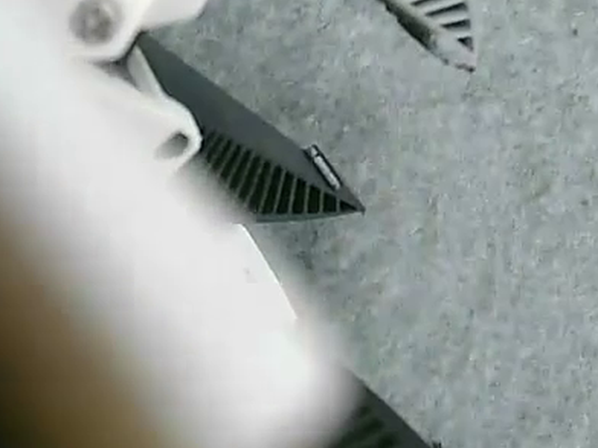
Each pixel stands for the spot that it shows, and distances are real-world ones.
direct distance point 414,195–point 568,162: 8 centimetres
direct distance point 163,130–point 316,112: 18 centimetres
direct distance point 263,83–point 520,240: 15 centimetres
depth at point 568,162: 32 centimetres
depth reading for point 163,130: 10 centimetres
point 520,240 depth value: 33 centimetres
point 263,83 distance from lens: 27 centimetres
